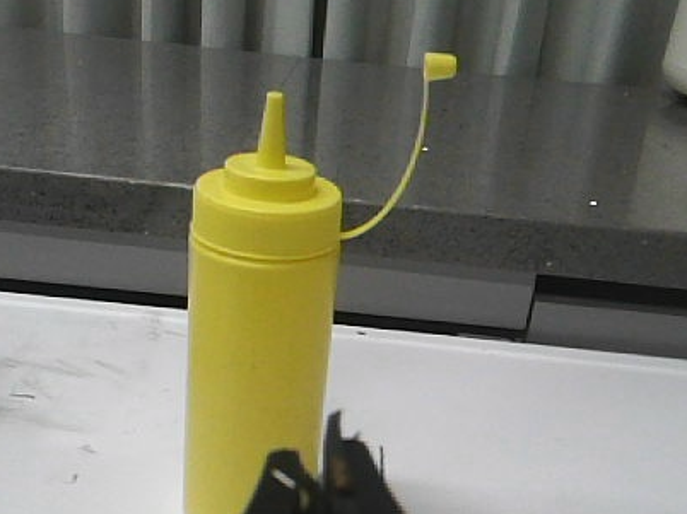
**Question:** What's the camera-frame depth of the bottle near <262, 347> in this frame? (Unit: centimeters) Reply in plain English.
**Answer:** The estimated depth of the bottle near <262, 347> from the camera is 35.1 centimeters.

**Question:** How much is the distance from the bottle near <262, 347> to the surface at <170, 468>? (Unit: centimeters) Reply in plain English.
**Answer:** The bottle near <262, 347> and the surface at <170, 468> sit about 12.0 centimeters from each other.

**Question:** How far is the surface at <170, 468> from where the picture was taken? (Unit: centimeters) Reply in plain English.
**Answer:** The z-distance from the camera to the surface at <170, 468> is 43.0 centimeters.

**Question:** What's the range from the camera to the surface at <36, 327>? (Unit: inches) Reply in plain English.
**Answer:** The range from the camera to the surface at <36, 327> is 22.0 inches.

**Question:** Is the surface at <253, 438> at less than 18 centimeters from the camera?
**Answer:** No.

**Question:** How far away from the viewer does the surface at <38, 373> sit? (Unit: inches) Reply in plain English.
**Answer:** The distance between the lens and the surface at <38, 373> is 19.8 inches.

